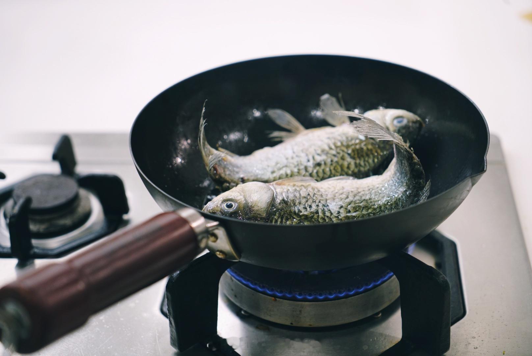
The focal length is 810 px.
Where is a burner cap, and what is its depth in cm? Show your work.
Location: (47, 192)
Edge pixels: (13, 194), (77, 191)
Span in pixels = sqrt((77 - 13)^2 + (194 - 191)^2) = 64 px
Physical span: about 6.4 cm
Depth = focal length * physical span / span in pixels = 810 * 6.4 / 64 = 81.0 cm
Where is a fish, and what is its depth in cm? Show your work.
Location: (332, 189)
Edge pixels: (206, 211), (423, 170)
Span in pixels = sqrt((423 - 206)^2 + (211 - 170)^2) = 221 px
Physical span: about 17.9 cm
Depth = focal length * physical span / span in pixels = 810 * 17.9 / 221 = 65.6 cm
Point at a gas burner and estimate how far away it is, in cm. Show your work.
Location: (311, 293)
Edge pixels: (222, 290), (397, 294)
Span in pixels = sqrt((397 - 222)^2 + (294 - 290)^2) = 175 px
Physical span: about 14.6 cm
Depth = focal length * physical span / span in pixels = 810 * 14.6 / 175 = 67.6 cm
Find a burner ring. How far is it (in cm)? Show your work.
Location: (309, 307)
Edge pixels: (221, 291), (397, 298)
Span in pixels = sqrt((397 - 221)^2 + (298 - 291)^2) = 176 px
Physical span: about 14.6 cm
Depth = focal length * physical span / span in pixels = 810 * 14.6 / 176 = 67.2 cm
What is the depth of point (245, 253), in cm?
56.4
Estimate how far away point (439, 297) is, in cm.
61.0
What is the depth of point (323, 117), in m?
0.789
